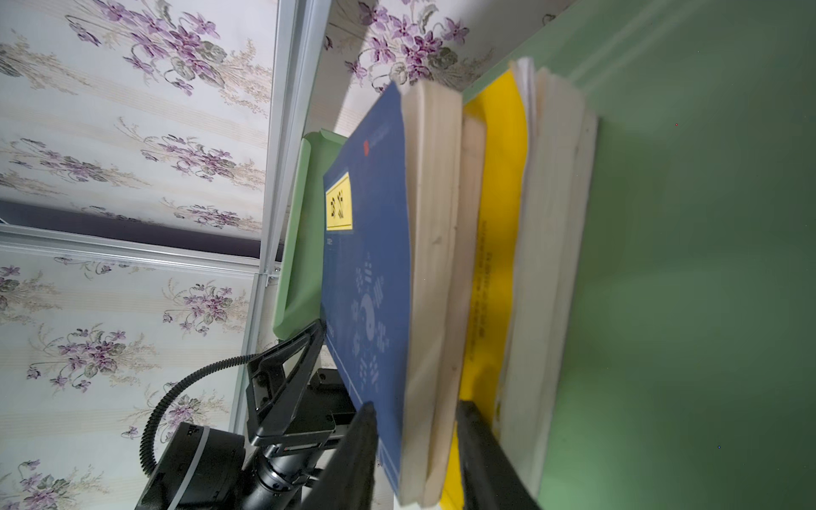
> Going by the picture from the wrist, should the gripper shift up or shift down to point at the yellow book @ (498, 212)?
up
> Before grasping the yellow book @ (498, 212), should you move the gripper right? (Y/N)
Y
> Is the yellow book @ (498, 212) beyond where the jaws end up after a 58 millimetres advance along their pointing direction? (Y/N)
N
